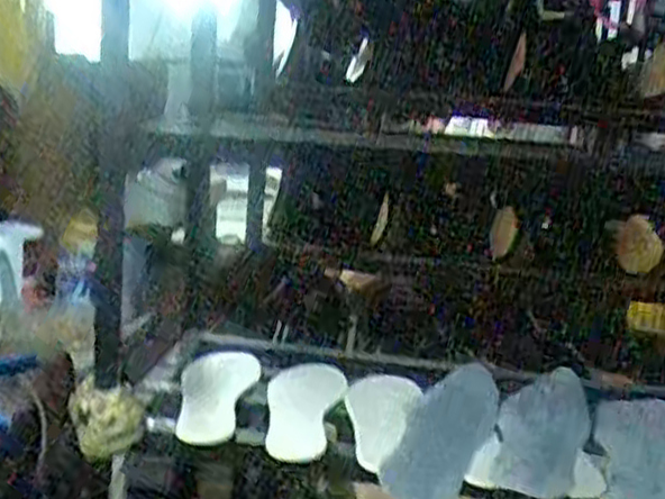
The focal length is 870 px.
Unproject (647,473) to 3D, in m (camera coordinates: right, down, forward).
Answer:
(0.261, 0.186, 0.729)

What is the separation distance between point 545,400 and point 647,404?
10.8 centimetres

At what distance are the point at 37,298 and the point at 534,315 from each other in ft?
2.018

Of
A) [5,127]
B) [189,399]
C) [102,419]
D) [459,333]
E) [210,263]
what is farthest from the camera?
[459,333]

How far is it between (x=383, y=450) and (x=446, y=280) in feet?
1.200

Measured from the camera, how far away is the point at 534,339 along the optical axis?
1179 mm

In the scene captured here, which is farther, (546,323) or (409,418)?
(546,323)

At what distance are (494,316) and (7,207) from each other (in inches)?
23.87

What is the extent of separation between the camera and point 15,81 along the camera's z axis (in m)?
0.894

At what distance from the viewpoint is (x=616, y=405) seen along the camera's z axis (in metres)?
0.872

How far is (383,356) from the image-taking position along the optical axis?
103.3cm

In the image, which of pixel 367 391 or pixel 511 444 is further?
pixel 367 391

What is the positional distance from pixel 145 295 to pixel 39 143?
20.3cm

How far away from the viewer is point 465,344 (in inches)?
47.06

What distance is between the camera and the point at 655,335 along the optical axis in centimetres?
114.0

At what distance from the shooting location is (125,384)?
0.771 m

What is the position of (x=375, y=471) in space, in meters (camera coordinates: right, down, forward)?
(0.036, 0.184, 0.723)

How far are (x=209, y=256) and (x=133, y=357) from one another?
0.755ft

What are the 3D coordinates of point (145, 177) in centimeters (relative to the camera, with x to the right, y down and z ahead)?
(-23.5, -9.1, 108.6)

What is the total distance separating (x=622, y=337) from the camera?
1144mm

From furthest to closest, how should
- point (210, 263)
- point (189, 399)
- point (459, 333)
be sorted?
point (459, 333) → point (210, 263) → point (189, 399)

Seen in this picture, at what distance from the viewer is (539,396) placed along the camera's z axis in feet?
2.840

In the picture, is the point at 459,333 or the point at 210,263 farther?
the point at 459,333
